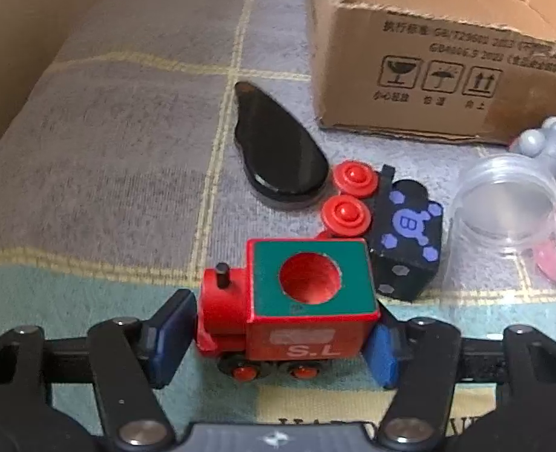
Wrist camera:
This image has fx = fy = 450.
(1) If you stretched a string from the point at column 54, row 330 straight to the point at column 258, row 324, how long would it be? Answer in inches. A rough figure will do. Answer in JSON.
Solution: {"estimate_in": 4}
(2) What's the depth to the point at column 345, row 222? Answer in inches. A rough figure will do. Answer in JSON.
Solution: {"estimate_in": 7}
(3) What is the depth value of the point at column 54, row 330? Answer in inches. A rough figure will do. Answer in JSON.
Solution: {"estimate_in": 6}
